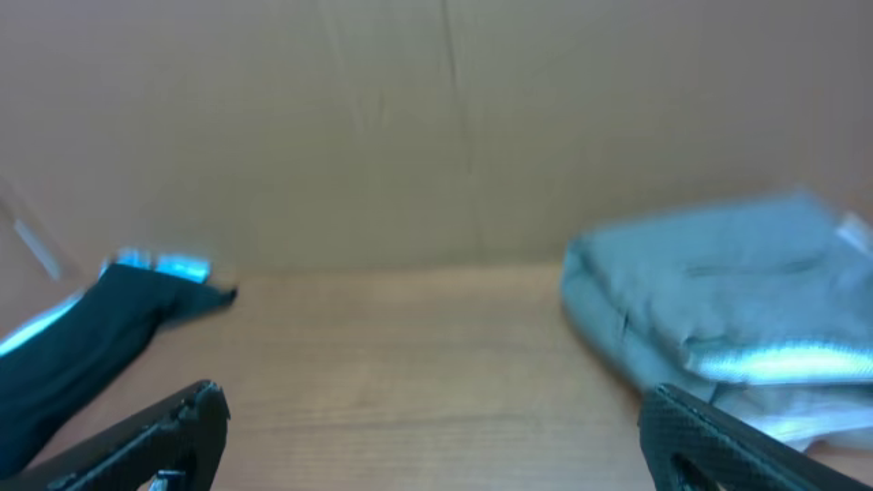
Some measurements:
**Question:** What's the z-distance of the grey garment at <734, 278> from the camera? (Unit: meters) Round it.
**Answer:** 0.42 meters

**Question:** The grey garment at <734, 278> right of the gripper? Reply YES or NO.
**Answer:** YES

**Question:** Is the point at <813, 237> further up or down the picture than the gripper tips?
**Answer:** up

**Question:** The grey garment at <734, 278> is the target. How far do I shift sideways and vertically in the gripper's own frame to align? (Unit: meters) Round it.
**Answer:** right 0.29 meters / down 0.13 meters

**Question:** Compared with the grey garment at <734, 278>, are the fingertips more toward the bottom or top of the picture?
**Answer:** bottom

